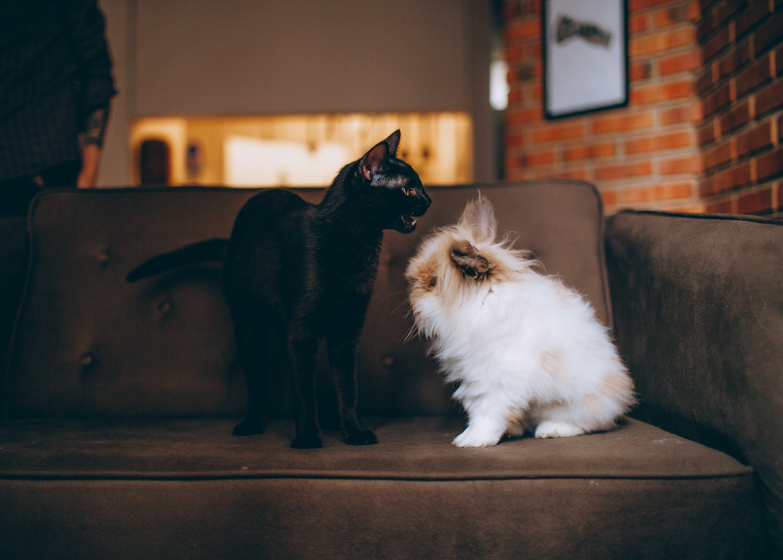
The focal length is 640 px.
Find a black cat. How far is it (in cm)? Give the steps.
Pixel: (308, 281)
Opposite edges: (247, 433), (398, 130)
Size in pixels = sqrt((398 - 247)**2 + (433 - 130)**2) = 339 px
Real size ~ 34.0 cm
Distance from the camera = focal length * real size / size in pixels = 640 * 34.0 / 339 = 64.2 cm
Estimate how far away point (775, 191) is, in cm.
87.5
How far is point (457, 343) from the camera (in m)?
0.668
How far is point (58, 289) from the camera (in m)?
0.800
